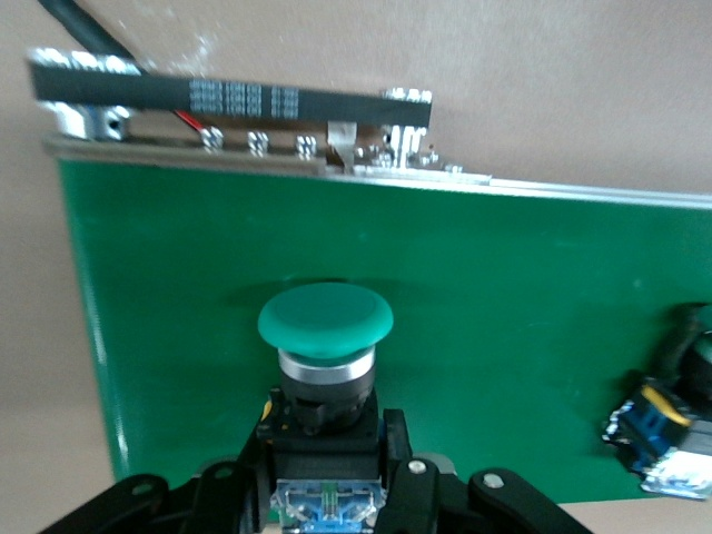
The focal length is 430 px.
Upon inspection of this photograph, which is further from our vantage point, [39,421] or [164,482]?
[39,421]

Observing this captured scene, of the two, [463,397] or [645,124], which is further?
[645,124]

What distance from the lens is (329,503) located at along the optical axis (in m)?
0.132

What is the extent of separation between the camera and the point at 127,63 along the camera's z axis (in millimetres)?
169

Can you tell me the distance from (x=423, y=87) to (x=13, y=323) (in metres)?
0.224

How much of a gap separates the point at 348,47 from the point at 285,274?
0.343 ft

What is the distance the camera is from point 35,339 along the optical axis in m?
0.212

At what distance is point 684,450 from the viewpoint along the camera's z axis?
16.3 cm

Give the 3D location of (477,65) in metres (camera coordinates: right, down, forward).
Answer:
(0.053, -0.092, 0.190)

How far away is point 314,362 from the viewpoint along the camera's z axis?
0.411ft

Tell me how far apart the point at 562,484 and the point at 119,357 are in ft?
0.647

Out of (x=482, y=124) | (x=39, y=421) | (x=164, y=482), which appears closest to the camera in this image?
(x=164, y=482)

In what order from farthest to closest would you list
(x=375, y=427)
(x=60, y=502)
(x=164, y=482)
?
(x=60, y=502) → (x=375, y=427) → (x=164, y=482)

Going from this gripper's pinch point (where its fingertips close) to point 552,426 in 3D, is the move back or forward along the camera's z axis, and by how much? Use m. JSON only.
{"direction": "forward", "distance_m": 0.020}

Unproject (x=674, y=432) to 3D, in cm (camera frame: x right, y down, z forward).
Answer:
(12.1, 6.2, 16.4)

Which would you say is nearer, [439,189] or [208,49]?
[439,189]

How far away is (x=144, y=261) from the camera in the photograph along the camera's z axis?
13.5 centimetres

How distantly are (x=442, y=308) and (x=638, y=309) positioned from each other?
0.262 ft

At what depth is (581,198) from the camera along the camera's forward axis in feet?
0.479

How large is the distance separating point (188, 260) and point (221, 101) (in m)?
0.051

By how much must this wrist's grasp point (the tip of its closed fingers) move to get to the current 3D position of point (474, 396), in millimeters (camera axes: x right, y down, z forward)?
(56, -12, 8)

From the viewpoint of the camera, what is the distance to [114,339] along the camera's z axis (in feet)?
0.475

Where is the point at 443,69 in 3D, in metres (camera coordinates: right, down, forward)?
(0.037, -0.089, 0.189)

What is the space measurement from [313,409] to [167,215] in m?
0.073

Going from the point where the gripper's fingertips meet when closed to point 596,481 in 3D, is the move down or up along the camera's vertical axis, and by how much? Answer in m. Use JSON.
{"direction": "down", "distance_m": 0.037}

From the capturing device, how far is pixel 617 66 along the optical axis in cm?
19.9

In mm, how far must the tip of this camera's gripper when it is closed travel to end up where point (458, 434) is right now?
54
